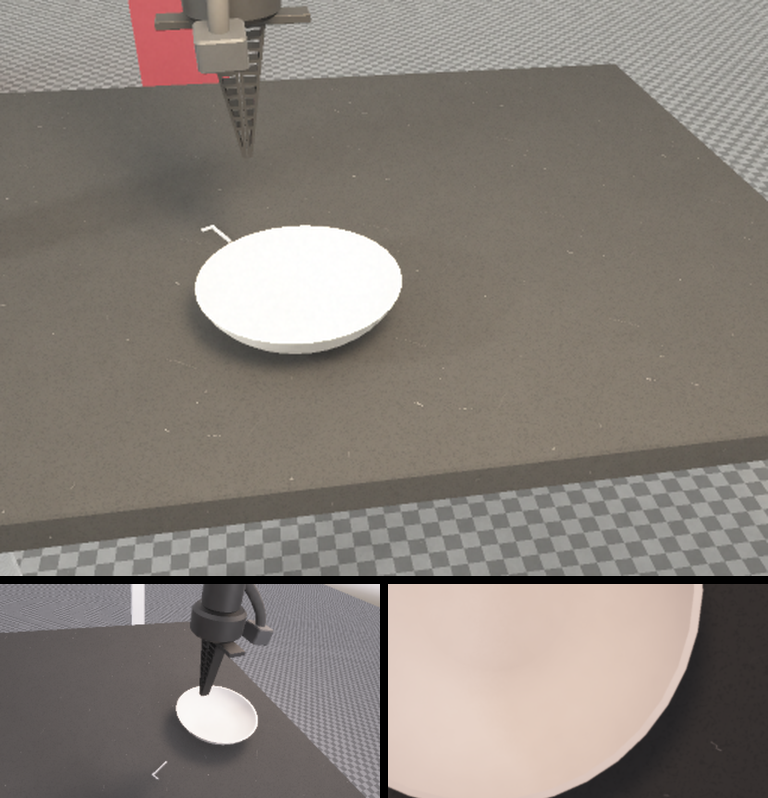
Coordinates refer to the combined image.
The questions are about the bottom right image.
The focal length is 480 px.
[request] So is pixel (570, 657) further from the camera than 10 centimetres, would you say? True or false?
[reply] True
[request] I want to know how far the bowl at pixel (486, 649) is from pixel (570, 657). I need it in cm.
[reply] 4 centimetres
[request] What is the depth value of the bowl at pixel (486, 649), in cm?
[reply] 21 centimetres
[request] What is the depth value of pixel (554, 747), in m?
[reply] 0.20 metres
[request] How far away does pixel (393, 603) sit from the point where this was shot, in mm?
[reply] 208 millimetres
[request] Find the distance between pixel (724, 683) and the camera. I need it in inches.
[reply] 8 inches
